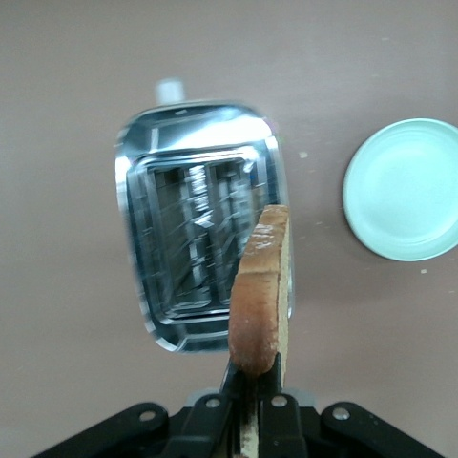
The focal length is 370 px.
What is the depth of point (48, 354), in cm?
57.1
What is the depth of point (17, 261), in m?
0.540
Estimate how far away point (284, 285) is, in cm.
18.4
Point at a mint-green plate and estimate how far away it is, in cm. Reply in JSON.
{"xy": [415, 180], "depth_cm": 52.6}
